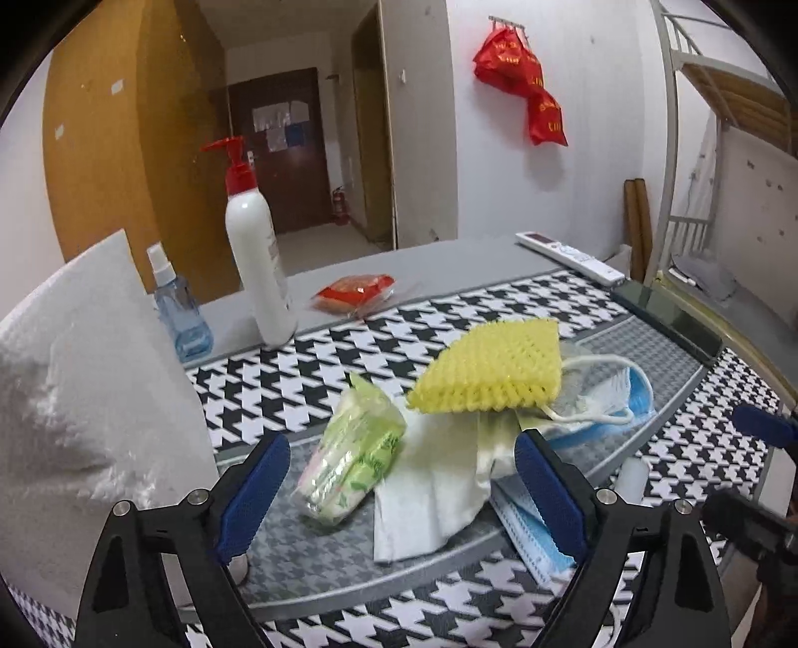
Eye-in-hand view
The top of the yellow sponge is 8 cm above the table.
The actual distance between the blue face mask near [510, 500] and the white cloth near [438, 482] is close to 4 cm.
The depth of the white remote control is 36 cm.
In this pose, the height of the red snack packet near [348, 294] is 3 cm.
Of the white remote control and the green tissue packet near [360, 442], the green tissue packet is taller.
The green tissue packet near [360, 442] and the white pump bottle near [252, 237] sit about 18 cm from each other.
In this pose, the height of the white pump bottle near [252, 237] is 17 cm.
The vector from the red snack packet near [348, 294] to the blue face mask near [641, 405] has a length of 27 cm.
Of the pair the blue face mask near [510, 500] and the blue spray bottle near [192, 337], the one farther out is the blue spray bottle.
